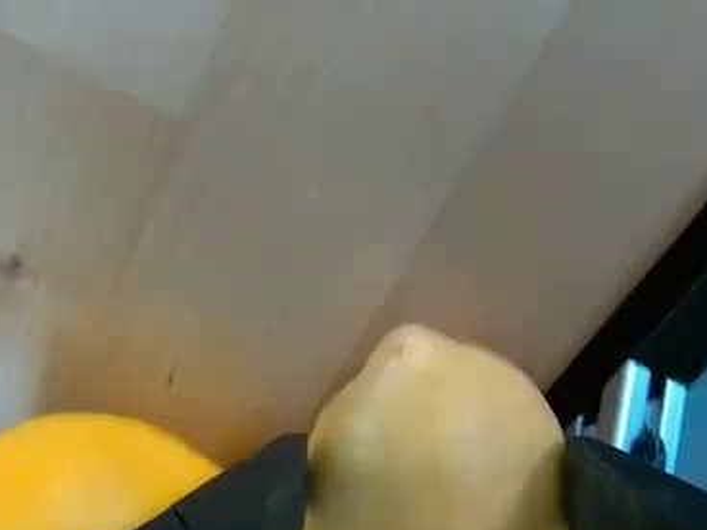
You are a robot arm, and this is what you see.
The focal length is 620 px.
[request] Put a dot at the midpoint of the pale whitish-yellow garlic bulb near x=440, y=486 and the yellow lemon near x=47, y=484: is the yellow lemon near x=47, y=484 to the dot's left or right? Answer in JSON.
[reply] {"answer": "left"}
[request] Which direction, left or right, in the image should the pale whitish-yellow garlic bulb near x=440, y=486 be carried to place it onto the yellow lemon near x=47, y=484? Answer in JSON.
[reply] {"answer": "left"}
